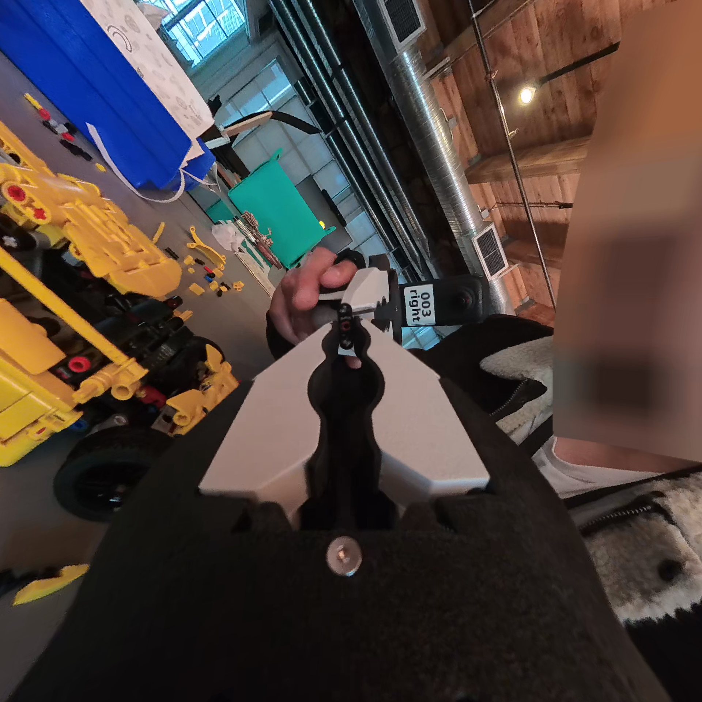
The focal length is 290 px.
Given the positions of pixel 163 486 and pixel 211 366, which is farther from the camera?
pixel 211 366

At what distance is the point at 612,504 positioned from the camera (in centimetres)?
23.7

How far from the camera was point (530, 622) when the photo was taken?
4.3cm

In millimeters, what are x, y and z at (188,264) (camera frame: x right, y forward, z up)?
(-217, 392, 115)

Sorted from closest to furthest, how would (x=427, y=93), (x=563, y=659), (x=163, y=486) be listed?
(x=563, y=659) → (x=163, y=486) → (x=427, y=93)

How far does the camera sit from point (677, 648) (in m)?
0.169

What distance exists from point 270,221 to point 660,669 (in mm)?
1489

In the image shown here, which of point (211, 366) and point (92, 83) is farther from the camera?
point (92, 83)

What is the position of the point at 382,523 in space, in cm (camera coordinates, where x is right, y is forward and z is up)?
(3.4, 31.6, -18.5)

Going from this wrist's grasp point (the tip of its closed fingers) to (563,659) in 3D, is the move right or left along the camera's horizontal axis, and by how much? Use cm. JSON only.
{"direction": "right", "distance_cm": 2.8}

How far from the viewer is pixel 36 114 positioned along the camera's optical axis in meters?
0.300

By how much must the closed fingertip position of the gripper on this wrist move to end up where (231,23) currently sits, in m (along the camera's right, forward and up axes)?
(-1.972, 4.713, 5.400)

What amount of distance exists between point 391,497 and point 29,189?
0.160 meters

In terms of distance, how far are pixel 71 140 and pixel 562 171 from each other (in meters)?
3.503

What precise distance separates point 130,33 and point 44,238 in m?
0.533

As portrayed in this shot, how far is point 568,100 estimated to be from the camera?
262.3cm

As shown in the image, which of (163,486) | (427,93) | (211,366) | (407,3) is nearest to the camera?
(163,486)

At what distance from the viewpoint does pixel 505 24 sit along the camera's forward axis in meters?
2.645

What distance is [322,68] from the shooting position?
4.941 metres

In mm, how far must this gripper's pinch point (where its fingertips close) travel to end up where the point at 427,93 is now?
3986

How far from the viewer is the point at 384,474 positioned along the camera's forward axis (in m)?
0.071

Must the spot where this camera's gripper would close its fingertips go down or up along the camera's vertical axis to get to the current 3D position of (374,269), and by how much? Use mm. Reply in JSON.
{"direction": "up", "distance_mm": 40}

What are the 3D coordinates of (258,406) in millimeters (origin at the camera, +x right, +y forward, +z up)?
(-27, 85, -16)

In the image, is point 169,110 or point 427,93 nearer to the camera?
point 169,110

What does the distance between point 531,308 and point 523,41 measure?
10.824 feet

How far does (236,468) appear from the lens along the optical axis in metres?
0.068

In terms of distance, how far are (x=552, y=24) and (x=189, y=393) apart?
12.580 ft
